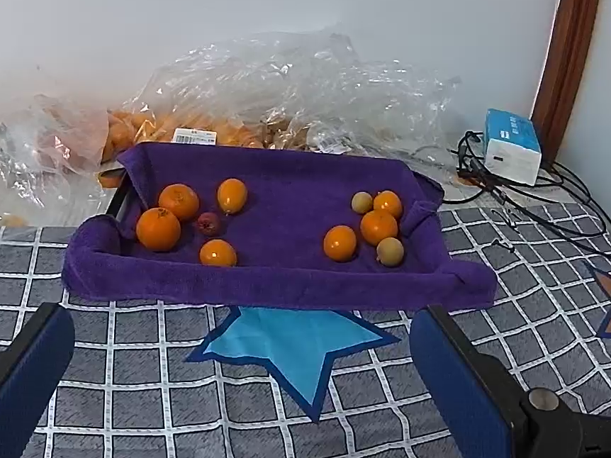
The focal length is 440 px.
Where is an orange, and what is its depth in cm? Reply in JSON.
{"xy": [157, 230], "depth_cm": 39.8}
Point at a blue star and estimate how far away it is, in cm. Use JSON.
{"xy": [298, 345], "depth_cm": 33.6}
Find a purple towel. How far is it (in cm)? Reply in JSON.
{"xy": [298, 191], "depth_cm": 51.0}
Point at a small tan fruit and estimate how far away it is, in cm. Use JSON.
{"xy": [389, 252], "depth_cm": 40.1}
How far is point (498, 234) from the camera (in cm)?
44.8
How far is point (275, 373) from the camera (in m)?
0.312
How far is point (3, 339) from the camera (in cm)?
31.0
